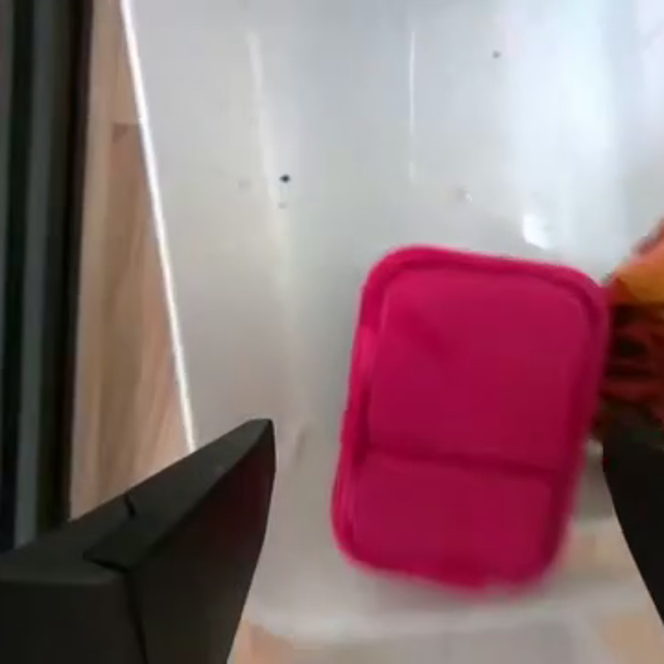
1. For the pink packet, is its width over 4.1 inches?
No
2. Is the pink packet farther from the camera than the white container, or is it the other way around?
The white container
